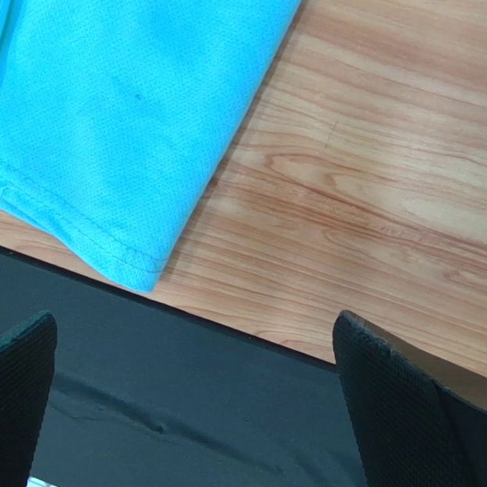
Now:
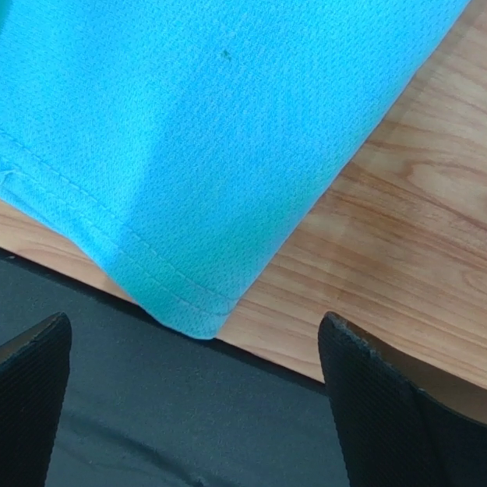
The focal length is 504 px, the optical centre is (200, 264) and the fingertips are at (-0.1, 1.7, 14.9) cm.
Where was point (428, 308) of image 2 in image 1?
[305, 261]
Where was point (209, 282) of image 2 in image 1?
[142, 248]
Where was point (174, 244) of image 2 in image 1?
[117, 224]
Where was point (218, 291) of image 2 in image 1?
[149, 255]
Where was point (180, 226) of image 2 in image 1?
[120, 212]
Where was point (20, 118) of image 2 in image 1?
[11, 150]
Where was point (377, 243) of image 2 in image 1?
[259, 216]
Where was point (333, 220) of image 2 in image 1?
[226, 202]
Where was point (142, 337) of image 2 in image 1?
[106, 305]
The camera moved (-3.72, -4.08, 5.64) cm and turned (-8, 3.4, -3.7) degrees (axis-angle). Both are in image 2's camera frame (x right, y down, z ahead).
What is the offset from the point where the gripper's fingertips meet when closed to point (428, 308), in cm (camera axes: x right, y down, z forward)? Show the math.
Same point in image 1: (305, 261)
Lens distortion: small
Corrected for the turn = (305, 261) rotated by (8, -3.4, 3.7) degrees = (277, 196)
Disparity in x = 277 - 428 = -151 px
Pixels from centre = 277 - 200 = 77 px
Depth = (focal length · move right - pixels from centre · move ahead) / disparity = (504 · (-3.72) - 77 · 5.64) / (-151) = (-1874.88 - 434.28) / (-151) = -2309.16 / (-151) = 15.3 cm
Right of the camera = (x - centre x) · depth / focal length = (428 - 200) · 15.3 / 504 = 6.9 cm
Down from the camera = (y - centre y) · depth / focal length = (308 - 264) · 15.3 / 504 = 1.3 cm
Offset = (right, down, depth) - fingertips = (6.9, 1.3, 15.3) - (-0.1, 1.7, 14.9) = (7.0, -0.4, 0.4) cm
Is that point where the fingertips would close? no
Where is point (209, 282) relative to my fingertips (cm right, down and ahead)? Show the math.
Same point in image 1: (142, 248)
Lens distortion: small
Corrected for the turn = (142, 248) rotated by (8, -3.4, 3.7) degrees = (114, 172)
Disparity in y = 172 - 282 = -110 px
Pixels from centre = 172 - 264 = -92 px
Depth = (focal length · move down - pixels from centre · move ahead) / disparity = (504 · (-4.08) - (-92) · 5.64) / (-110) = (-2056.32 - (-518.88)) / (-110) = -1537.44 / (-110) = 14.0 cm
Right of the camera = (x - centre x) · depth / focal length = (209 - 200) · 14.0 / 504 = 0.2 cm
Down from the camera = (y - centre y) · depth / focal length = (282 - 264) · 14.0 / 504 = 0.5 cm
Offset = (right, down, depth) - fingertips = (0.2, 0.5, 14.0) - (-0.1, 1.7, 14.9) = (0.3, -1.2, -0.9) cm
Is that point where the fingertips would close? maybe
